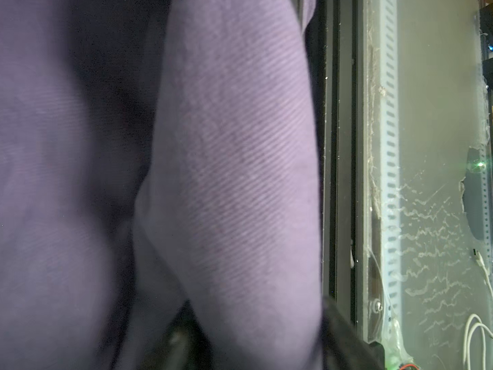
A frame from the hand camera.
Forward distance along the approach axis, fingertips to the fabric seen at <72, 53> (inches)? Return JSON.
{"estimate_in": 1.7}
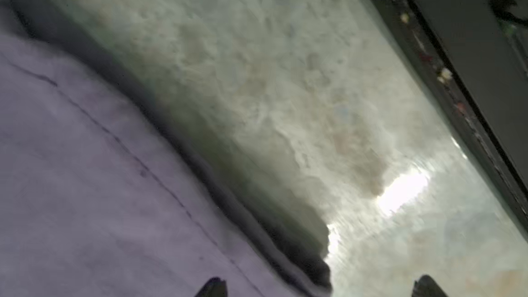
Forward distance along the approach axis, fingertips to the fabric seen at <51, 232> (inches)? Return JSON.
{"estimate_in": 0.9}
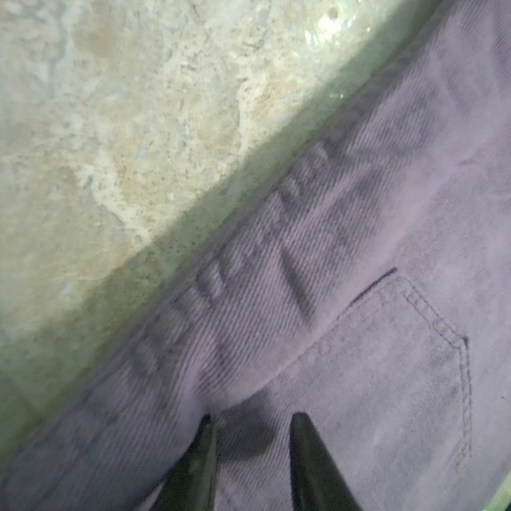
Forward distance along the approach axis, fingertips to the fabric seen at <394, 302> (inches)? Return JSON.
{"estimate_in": 1.2}
